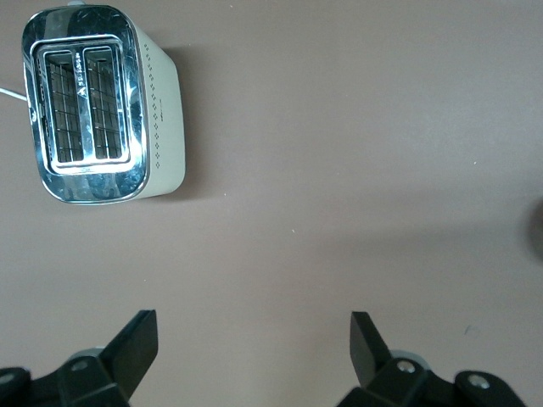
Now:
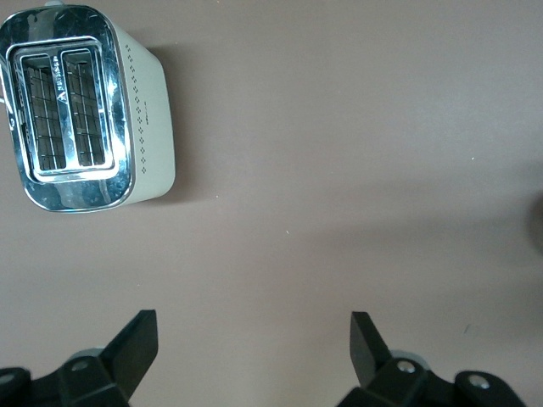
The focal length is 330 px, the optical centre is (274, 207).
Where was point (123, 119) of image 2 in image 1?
[140, 114]
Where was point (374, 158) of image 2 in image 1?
[379, 161]
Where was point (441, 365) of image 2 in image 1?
[441, 365]
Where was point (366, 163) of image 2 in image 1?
[371, 165]
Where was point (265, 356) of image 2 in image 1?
[268, 353]
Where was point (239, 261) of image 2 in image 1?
[245, 258]
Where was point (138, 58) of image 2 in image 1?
[155, 57]
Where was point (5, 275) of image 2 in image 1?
[14, 267]
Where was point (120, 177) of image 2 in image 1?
[135, 171]
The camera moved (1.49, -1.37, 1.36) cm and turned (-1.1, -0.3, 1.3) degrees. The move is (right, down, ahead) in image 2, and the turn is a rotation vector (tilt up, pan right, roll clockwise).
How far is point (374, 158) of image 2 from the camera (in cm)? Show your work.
In image 1: (379, 161)
Lens distortion: small
Without the rotation = (379, 161) rotated by (1.1, 0.3, -1.3) degrees = (380, 152)
Shift in x = 380 - 374 = 6 px, too small to triangulate
Depth by eye ≈ 56.4 cm
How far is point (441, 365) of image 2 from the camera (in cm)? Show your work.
In image 1: (441, 365)
Lens distortion: small
Without the rotation = (441, 365) rotated by (1.1, 0.3, -1.3) degrees = (445, 354)
Shift in y = 354 - 365 = -11 px
Pixels from centre = 354 - 207 = 147 px
Depth = (focal length × move down - pixels from centre × move ahead) / shift = (330 × (-1.37) - 147 × 1.36) / (-11) = (-452.1 - 199.92) / (-11) = -652.02 / (-11) = 59.3 cm
